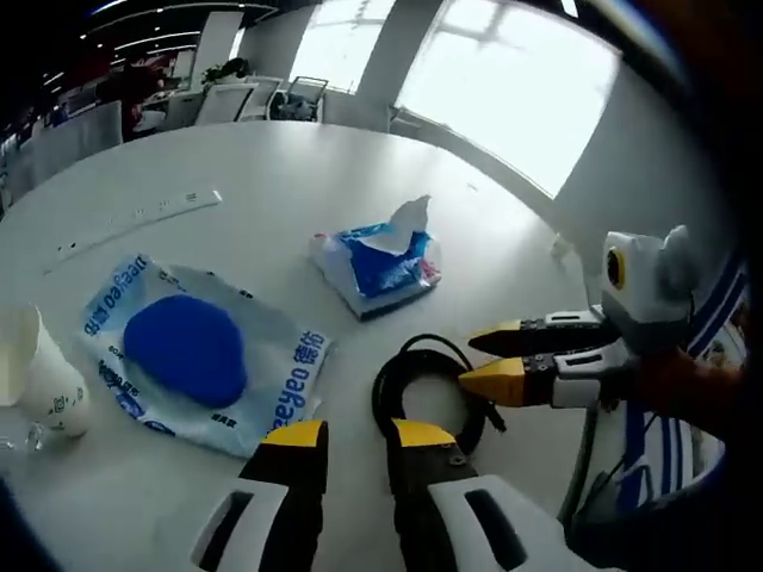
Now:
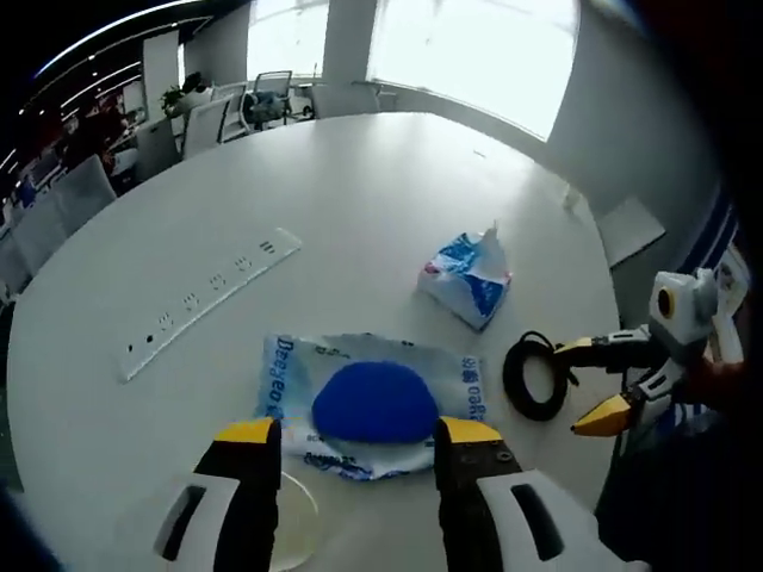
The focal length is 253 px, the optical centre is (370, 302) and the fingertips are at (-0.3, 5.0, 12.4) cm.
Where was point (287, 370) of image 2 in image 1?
[131, 284]
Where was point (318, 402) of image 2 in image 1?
[135, 319]
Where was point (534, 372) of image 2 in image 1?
[429, 394]
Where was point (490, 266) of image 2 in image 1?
[391, 238]
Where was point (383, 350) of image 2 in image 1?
[219, 294]
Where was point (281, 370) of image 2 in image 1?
[126, 282]
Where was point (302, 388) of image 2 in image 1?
[133, 304]
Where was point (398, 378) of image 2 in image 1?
[215, 324]
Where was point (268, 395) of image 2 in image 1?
[103, 297]
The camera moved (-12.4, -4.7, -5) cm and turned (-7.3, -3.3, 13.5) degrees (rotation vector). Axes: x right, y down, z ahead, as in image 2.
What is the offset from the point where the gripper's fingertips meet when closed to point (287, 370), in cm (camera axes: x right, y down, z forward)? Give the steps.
Same point in image 1: (131, 284)
Lens distortion: too large to triangulate
Depth by eye ~ 20.4 cm
Right of the camera ~ -7.1 cm
Down from the camera ~ 5.8 cm
From the fingertips = (right, down, depth) - fingertips = (-7.1, 5.8, 20.4) - (-0.3, 5.0, 12.4) = (-6.8, 0.8, 8.0) cm
Would the fingertips close on that exact spot? no
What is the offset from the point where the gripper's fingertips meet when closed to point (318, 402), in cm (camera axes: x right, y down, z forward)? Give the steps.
Same point in image 1: (135, 319)
Lens distortion: too large to triangulate
Depth by eye ~ 19.9 cm
Right of the camera ~ -4.4 cm
Down from the camera ~ 8.4 cm
From the fingertips = (right, down, depth) - fingertips = (-4.4, 8.4, 19.9) - (-0.3, 5.0, 12.4) = (-4.1, 3.4, 7.5) cm
Would the fingertips close on that exact spot? no
